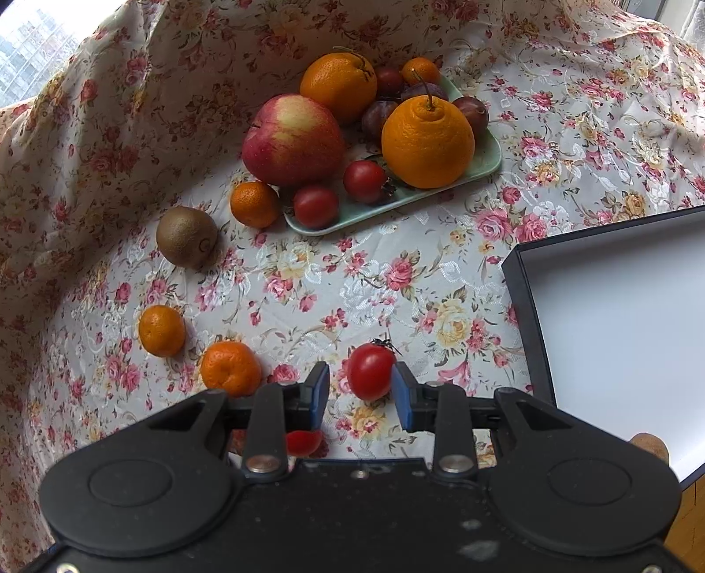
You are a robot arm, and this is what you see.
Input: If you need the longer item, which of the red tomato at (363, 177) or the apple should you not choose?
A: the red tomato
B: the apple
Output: A
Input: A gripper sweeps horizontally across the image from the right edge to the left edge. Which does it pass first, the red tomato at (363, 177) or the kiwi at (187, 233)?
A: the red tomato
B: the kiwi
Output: A
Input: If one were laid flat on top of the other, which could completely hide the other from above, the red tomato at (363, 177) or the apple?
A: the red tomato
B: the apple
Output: B
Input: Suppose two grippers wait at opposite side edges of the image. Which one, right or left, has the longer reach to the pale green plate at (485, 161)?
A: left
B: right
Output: A
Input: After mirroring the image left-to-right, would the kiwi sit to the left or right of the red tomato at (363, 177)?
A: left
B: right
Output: B
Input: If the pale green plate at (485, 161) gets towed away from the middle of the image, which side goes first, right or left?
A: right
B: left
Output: A
